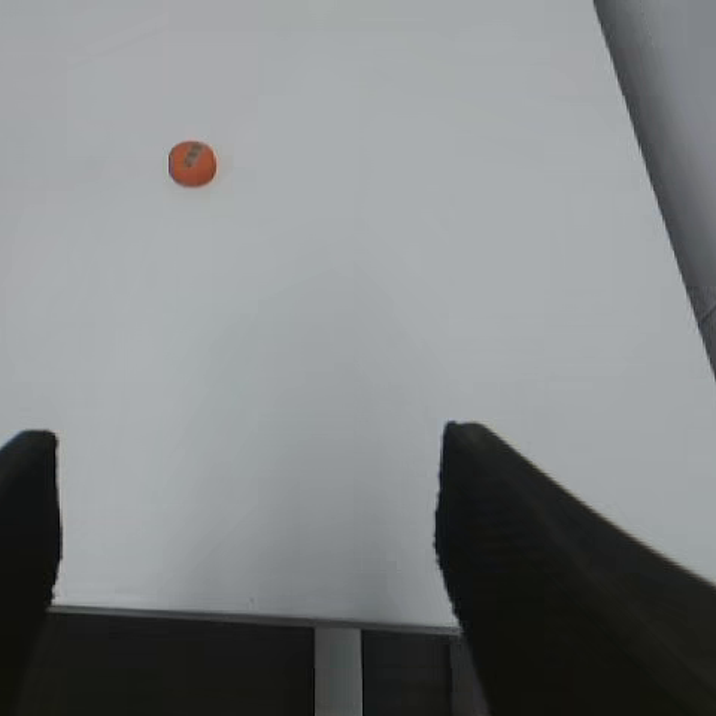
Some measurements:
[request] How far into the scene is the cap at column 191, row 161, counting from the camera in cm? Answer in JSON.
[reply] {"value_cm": 44.7}
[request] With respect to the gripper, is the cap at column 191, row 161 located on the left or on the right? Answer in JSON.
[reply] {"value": "left"}
